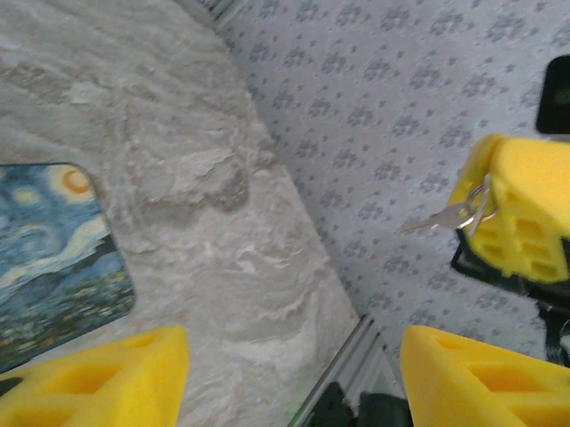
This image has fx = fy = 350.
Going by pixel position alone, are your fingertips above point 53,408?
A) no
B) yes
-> B)
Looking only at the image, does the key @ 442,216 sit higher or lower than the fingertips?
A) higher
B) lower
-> A)
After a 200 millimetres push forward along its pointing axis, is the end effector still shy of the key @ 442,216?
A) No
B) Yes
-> A)
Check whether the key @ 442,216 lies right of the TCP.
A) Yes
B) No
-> A)
